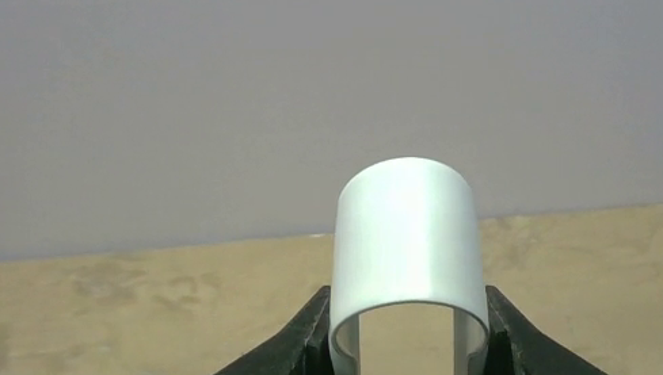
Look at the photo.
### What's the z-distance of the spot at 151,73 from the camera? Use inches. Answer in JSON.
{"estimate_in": 18.5}

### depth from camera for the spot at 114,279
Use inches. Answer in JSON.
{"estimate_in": 22.0}

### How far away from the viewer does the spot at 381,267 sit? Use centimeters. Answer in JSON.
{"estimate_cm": 10.6}

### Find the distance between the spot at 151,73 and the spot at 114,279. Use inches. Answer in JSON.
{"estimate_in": 7.9}

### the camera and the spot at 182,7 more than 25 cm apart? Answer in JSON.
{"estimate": true}

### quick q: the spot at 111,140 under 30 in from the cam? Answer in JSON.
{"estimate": true}

